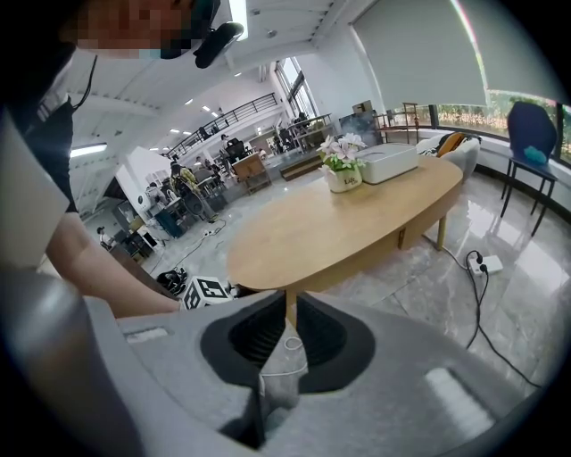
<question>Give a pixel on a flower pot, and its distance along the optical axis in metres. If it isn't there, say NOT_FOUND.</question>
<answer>(x=343, y=173), 0.43 m</answer>
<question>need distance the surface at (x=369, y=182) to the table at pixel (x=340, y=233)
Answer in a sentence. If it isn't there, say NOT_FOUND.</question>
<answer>I'd say 0.28 m.</answer>
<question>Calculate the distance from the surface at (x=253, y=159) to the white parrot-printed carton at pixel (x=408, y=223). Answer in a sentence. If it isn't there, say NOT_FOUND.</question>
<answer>NOT_FOUND</answer>
